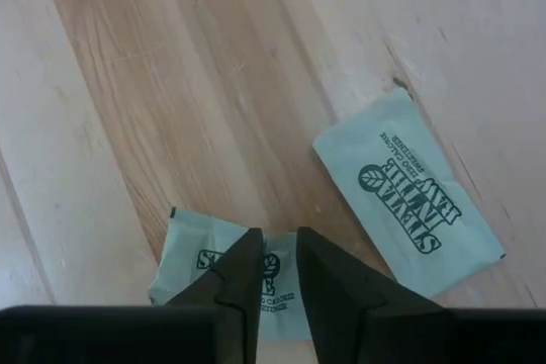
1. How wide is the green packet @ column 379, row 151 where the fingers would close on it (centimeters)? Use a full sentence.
The true width of the green packet @ column 379, row 151 is 3.1 cm.
